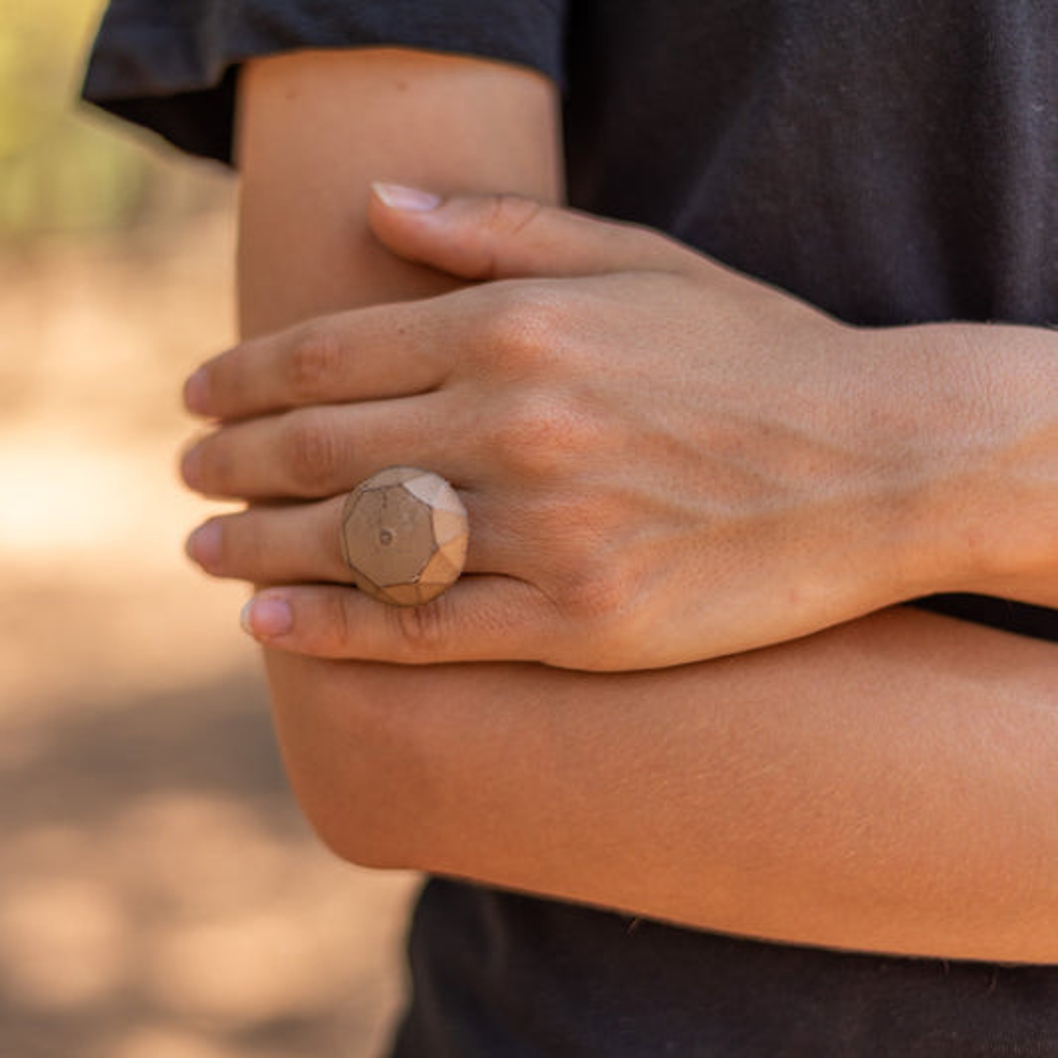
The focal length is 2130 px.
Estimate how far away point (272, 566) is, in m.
0.57
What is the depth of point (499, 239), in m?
0.55
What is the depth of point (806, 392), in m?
0.53
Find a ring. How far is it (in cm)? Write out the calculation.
Location: (403, 534)
Edge pixels: (399, 467), (409, 604)
Span in pixels = √((409 − 399)² + (604 − 467)²) = 137 px
Actual span ≈ 3.4 cm
Distance from the camera = focal length × actual span / span in pixels = 2130 × 3.4 / 137 = 52.9 cm
